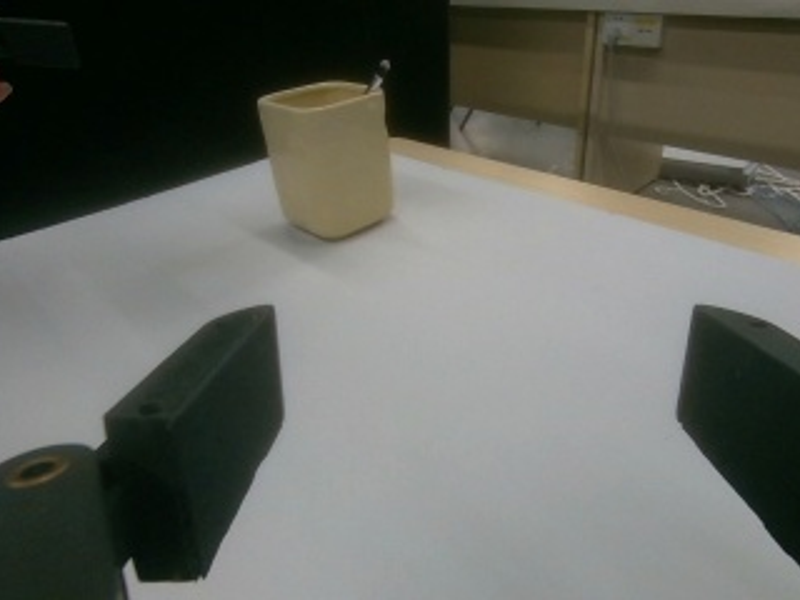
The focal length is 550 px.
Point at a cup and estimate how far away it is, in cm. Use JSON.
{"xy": [323, 118], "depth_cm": 39.4}
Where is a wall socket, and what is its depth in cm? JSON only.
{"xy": [628, 31], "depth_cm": 145.3}
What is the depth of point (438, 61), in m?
1.27
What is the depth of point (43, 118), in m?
0.62
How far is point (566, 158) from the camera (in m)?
2.28
